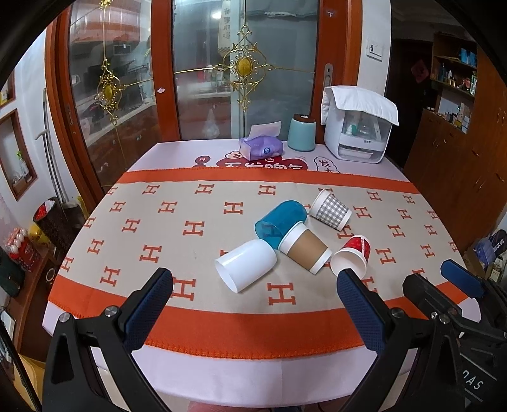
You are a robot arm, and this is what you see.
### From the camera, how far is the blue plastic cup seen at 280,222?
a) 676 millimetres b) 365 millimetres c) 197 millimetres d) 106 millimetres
b) 365 millimetres

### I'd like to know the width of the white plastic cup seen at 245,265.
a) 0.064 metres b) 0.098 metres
a) 0.064 metres

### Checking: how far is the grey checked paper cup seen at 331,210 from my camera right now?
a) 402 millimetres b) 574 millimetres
a) 402 millimetres

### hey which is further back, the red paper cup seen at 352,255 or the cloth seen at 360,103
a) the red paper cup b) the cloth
b) the cloth

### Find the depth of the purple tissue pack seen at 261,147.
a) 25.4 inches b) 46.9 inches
a) 25.4 inches

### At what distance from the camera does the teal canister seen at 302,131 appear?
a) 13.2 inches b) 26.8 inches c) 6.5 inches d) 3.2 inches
b) 26.8 inches

